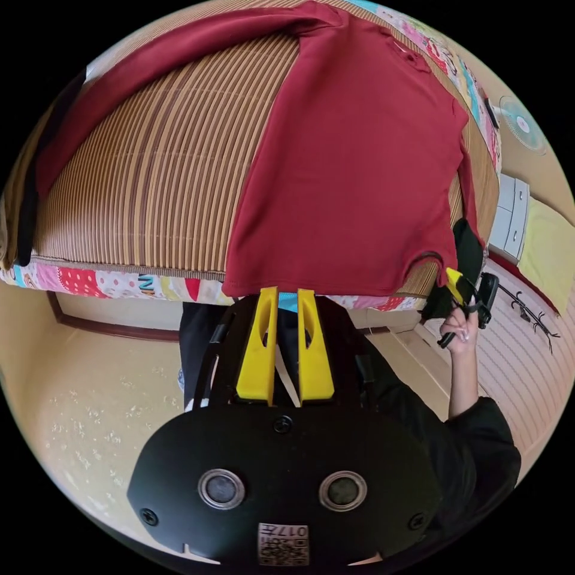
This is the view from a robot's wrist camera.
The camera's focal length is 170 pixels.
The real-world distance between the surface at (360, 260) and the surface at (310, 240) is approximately 13 cm.
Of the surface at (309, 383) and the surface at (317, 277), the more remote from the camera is the surface at (317, 277).
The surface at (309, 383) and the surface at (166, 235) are 27 cm apart.
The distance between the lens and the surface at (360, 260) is 33 cm.
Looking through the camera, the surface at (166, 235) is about 20 cm away.
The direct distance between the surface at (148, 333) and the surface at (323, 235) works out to 151 cm.
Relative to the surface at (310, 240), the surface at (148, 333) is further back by 78 cm.
